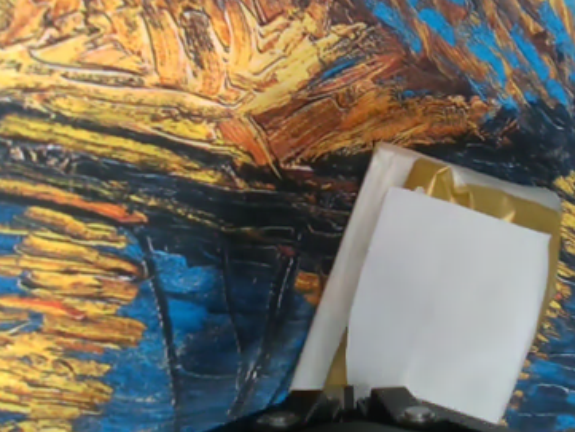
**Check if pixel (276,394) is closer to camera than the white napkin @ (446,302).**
no

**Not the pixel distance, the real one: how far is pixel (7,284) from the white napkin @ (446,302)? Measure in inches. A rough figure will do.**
About 5 inches.

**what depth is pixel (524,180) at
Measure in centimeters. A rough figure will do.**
35 centimeters.

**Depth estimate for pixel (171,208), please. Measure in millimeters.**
Somewhere near 246 millimeters.

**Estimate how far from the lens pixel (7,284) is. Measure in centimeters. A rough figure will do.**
The camera is 23 centimeters from pixel (7,284).

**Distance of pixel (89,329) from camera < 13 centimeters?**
no

